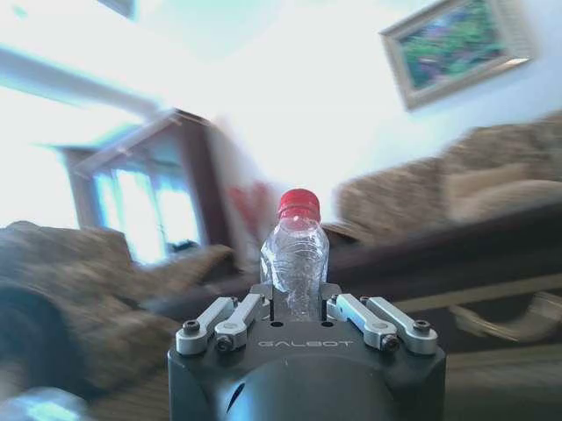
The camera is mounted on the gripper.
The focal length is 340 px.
Estimate depth: pixel [190, 169].
3.07 metres
is pixel [274, 194] further away than 2 metres from cam
yes
Kindly provide the distance between pixel [94, 272] and pixel [274, 194].
1.74 metres
what depth is pixel [354, 42] at
2.76 metres
